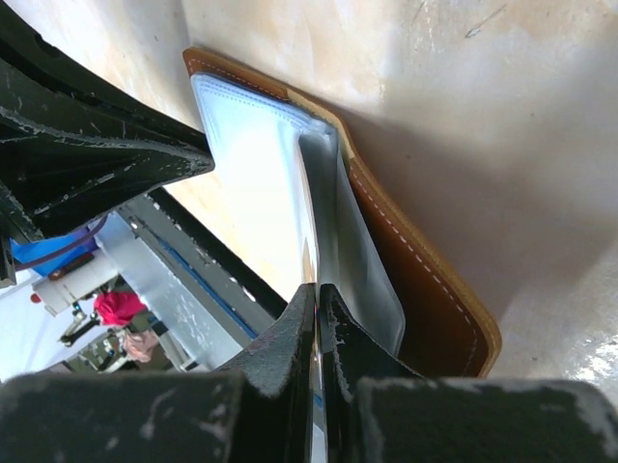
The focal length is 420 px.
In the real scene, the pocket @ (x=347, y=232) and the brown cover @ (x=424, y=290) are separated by 32 millimeters, point to point.
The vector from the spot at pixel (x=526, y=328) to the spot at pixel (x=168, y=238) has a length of 337 millimeters.
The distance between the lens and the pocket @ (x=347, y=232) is 141 millimeters.
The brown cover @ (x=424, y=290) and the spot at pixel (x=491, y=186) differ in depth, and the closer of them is the spot at pixel (x=491, y=186).
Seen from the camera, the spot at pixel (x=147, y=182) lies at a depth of 189 millimeters.
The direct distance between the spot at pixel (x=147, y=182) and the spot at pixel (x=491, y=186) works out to 148 millimeters.
